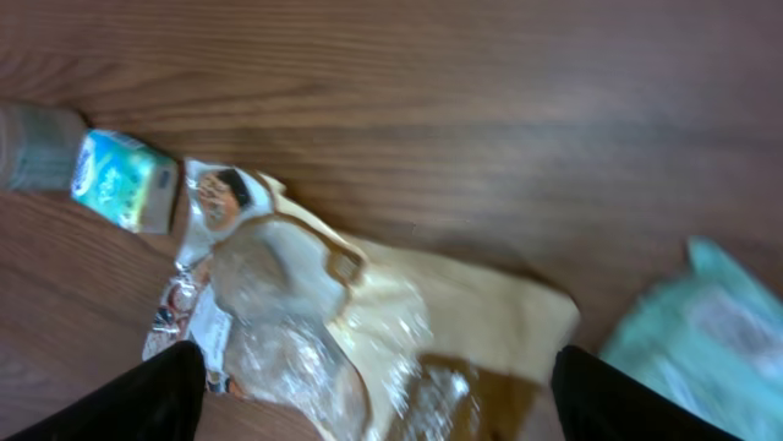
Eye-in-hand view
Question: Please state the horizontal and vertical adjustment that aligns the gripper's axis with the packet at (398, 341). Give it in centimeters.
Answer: 0.4 centimetres to the right and 6.0 centimetres down

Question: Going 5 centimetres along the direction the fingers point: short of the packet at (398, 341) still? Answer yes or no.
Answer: Yes

